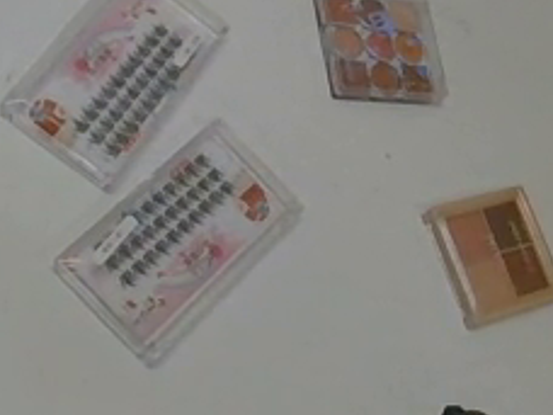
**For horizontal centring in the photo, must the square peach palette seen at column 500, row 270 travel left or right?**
left

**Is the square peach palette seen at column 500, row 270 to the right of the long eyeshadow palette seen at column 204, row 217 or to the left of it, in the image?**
right

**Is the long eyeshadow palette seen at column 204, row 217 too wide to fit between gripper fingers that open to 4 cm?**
yep

